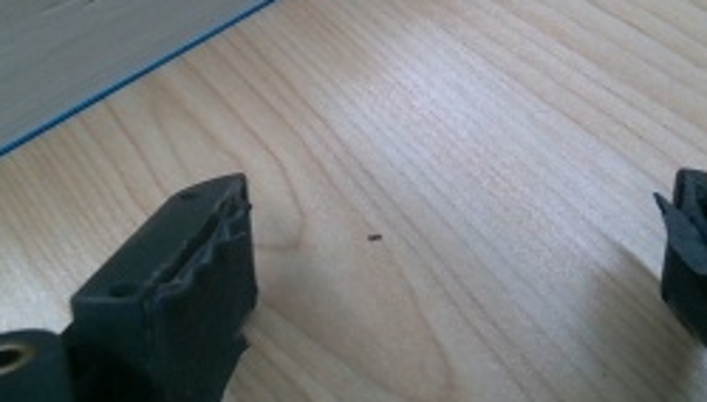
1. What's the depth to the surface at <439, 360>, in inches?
approx. 3.9 in
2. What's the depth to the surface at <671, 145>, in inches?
approx. 4.5 in
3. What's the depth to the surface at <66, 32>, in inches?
approx. 4.5 in
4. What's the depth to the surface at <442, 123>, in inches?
approx. 4.7 in
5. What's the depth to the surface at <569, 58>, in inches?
approx. 4.9 in
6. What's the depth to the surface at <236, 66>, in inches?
approx. 5.1 in
